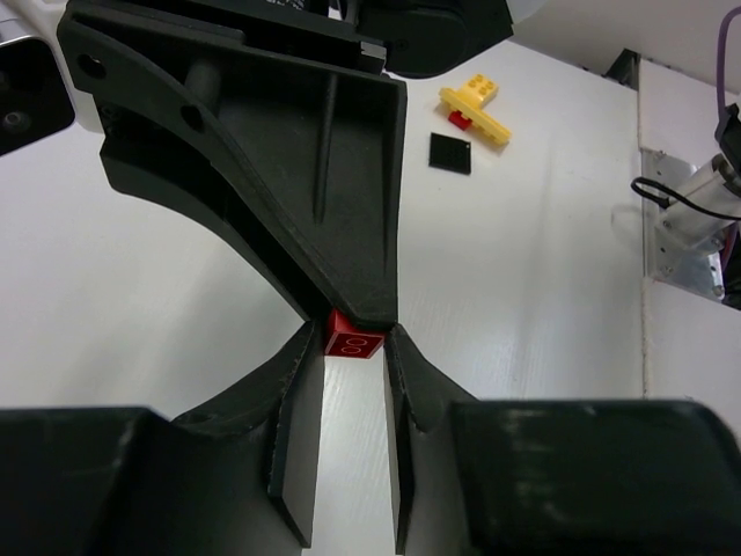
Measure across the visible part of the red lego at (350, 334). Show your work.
Physical size ≈ 1.6 cm
Edge pixels: (328, 332), (383, 338)
Size in pixels = √((383 - 328)² + (338 - 332)²) = 55 px
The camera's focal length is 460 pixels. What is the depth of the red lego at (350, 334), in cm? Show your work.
Depth = focal length · physical size / size in pixels = 460 · 1.6 / 55 = 13.4 cm
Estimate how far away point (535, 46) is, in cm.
71.1
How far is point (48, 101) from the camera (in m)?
0.167
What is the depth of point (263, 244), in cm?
15.4
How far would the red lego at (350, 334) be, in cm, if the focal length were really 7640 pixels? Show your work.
Depth = focal length · physical size / size in pixels = 7640 · 1.6 / 55 = 222.3 cm
